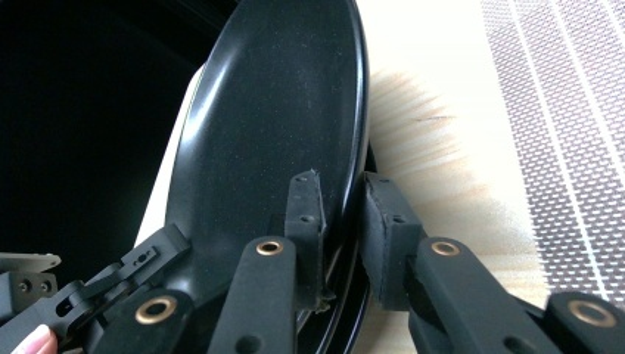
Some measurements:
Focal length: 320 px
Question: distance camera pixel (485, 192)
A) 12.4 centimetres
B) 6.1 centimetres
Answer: A

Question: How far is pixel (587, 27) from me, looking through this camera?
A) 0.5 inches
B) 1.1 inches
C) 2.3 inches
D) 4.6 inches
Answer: D

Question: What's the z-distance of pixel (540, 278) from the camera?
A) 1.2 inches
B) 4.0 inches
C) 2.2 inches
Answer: B

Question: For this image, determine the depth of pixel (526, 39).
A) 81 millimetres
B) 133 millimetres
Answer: B

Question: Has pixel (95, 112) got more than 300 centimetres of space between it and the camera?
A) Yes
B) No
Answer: B

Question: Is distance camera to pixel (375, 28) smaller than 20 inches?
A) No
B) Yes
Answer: B

